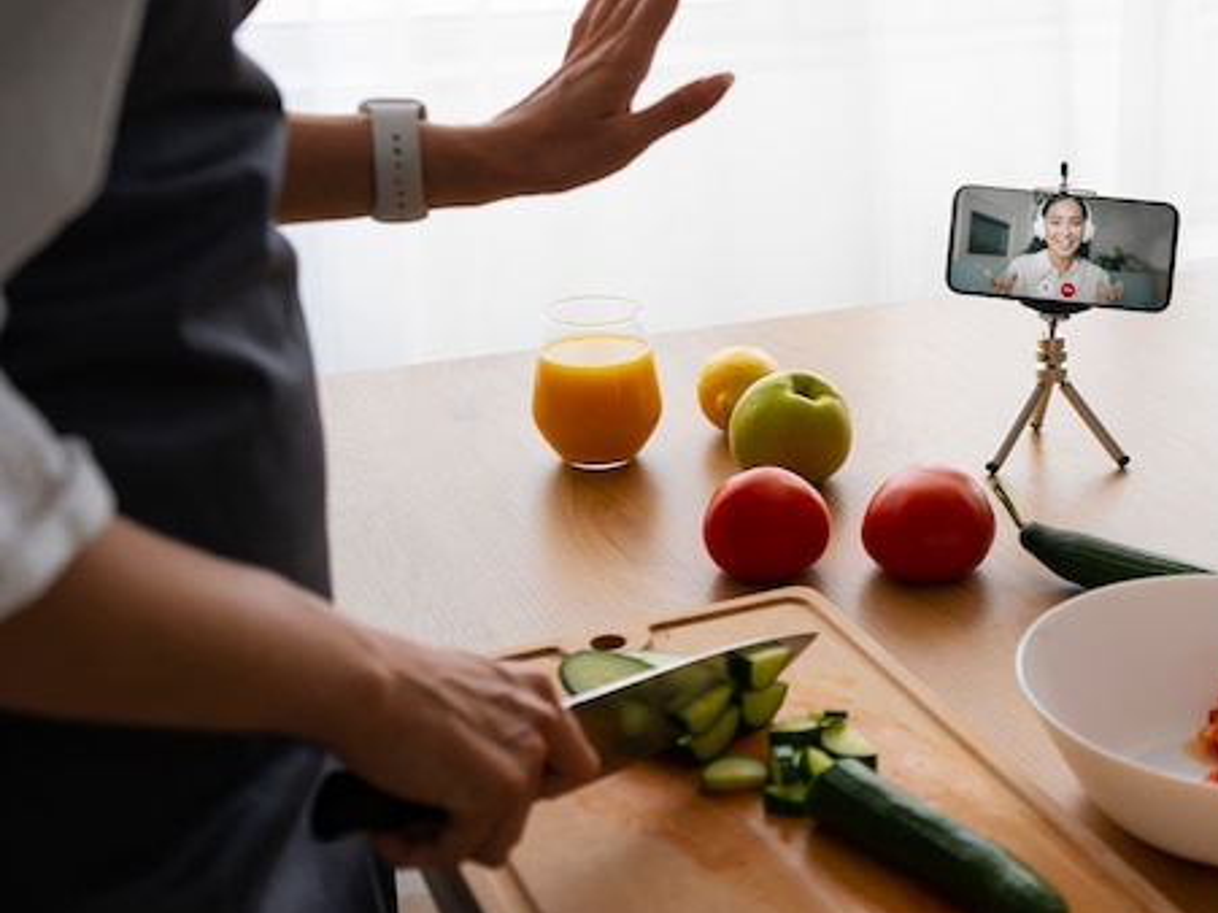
hmm, the smartphone or the kitchen knife at (598, 714), which one is actually larger
Answer: The kitchen knife.
width check, the smartphone vs 0.1 feet: is it wider
Answer: Yep.
How long would the glass of orange juice at (595, 382) be if I held it up to a ruler? (Unit: feet)
Answer: ~0.4 feet.
Can the hand, opened 0.2 feet, get around the glass of orange juice at (595, 382)?
Answer: Nope.
Check whether the width of the kitchen knife at (598, 714) is under 0.065 feet.
Answer: Nope.
